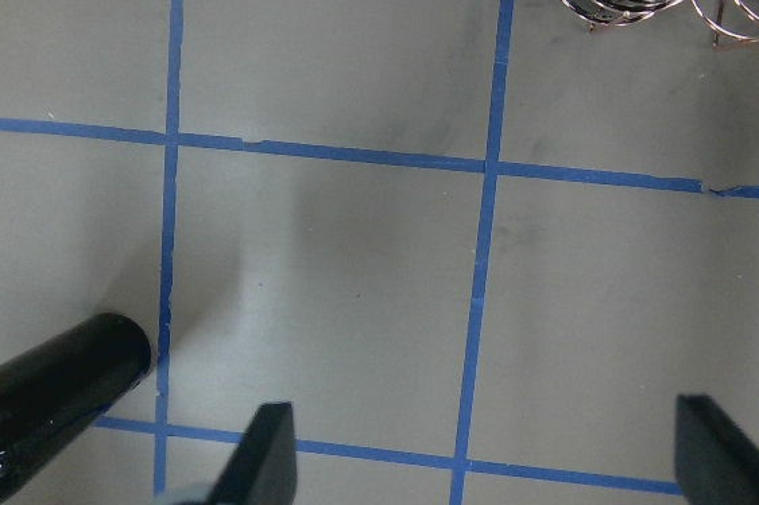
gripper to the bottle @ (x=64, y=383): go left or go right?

Left

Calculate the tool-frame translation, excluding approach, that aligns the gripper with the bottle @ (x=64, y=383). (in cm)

Left 25.1 centimetres and down 9.3 centimetres

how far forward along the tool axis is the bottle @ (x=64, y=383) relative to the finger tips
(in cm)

23.3 centimetres

